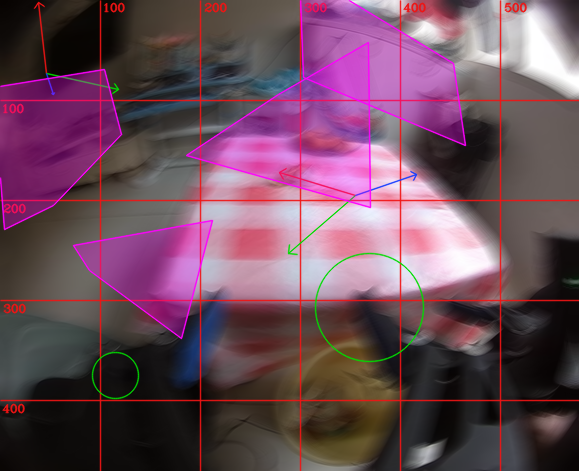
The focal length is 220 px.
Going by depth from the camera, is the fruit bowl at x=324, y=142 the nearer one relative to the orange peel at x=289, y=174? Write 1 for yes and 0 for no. 0
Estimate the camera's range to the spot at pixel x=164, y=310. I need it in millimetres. 200
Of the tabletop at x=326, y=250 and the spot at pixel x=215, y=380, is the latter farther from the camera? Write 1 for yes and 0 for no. 1
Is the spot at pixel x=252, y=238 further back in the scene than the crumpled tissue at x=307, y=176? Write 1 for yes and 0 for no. 0
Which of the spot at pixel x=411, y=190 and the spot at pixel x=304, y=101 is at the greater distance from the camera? spot at pixel x=304, y=101
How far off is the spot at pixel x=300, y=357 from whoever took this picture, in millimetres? 347
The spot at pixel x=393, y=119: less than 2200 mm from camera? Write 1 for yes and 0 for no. 1
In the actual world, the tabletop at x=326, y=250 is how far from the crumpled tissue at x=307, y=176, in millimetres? 159
